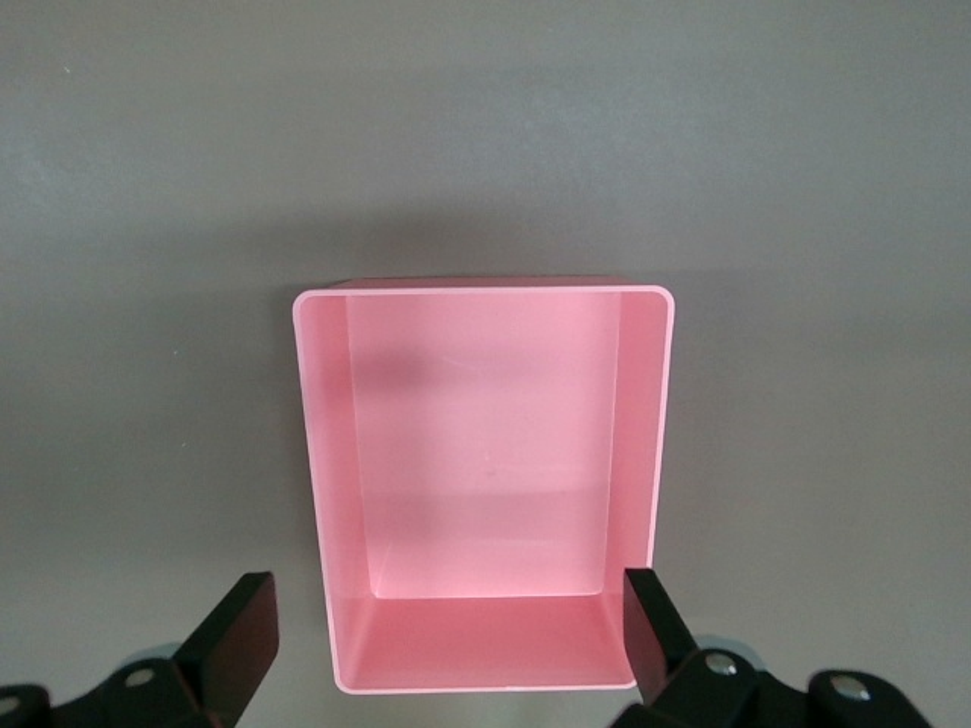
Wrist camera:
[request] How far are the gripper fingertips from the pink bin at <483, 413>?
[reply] ~332 mm
